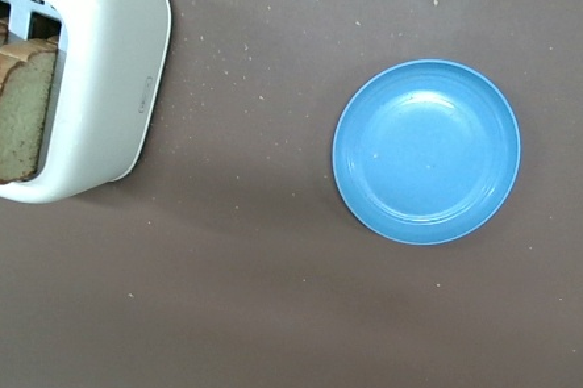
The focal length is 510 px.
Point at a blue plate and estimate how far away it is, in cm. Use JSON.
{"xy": [427, 150], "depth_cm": 55.9}
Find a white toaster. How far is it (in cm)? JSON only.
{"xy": [109, 58], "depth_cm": 42.6}
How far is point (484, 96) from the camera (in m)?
0.530
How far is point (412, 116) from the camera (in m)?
0.549
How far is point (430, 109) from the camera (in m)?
0.545
